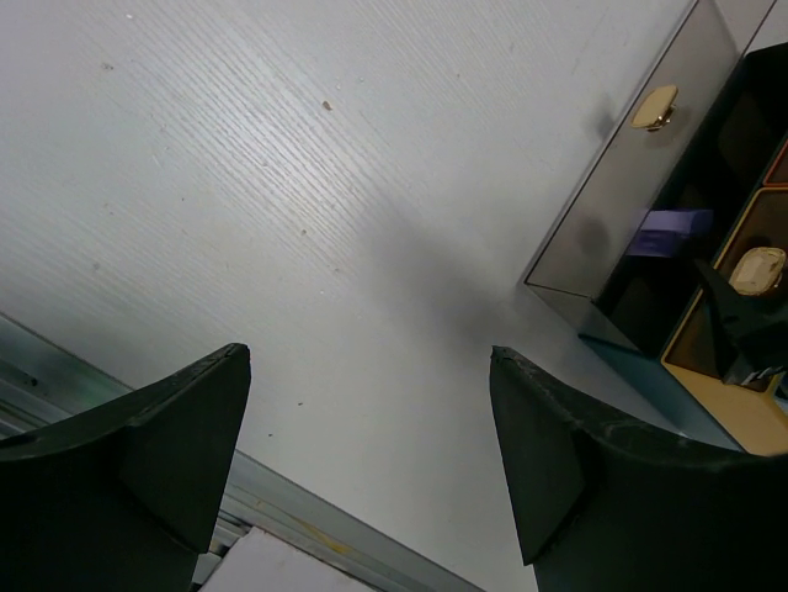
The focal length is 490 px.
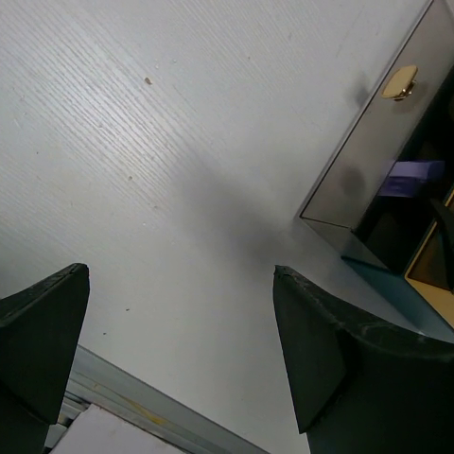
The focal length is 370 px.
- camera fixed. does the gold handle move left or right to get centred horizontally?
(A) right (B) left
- (B) left
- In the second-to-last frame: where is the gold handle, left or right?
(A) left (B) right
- (B) right
